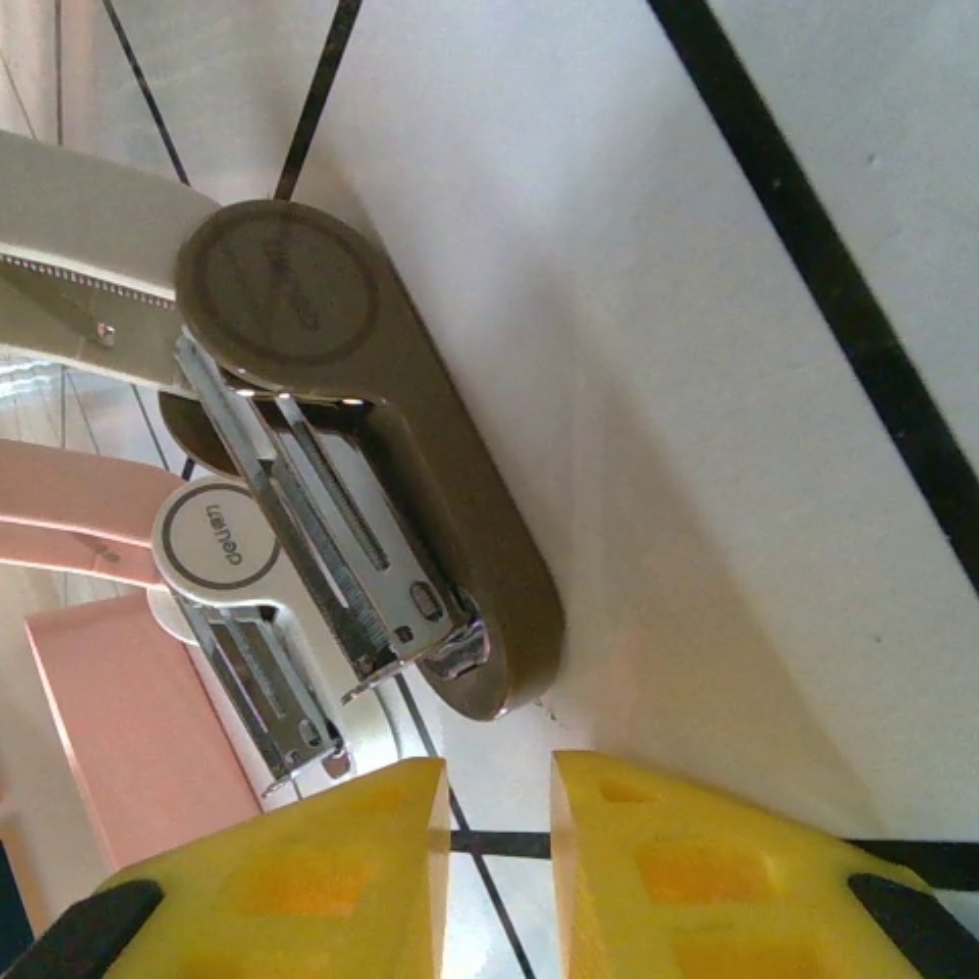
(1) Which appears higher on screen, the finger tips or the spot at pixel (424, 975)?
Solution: The finger tips.
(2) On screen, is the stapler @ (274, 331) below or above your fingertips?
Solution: Above.
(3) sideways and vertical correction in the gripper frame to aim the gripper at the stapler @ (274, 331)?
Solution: 2.5cm left / 4.9cm up.
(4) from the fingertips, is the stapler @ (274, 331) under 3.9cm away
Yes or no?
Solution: No.
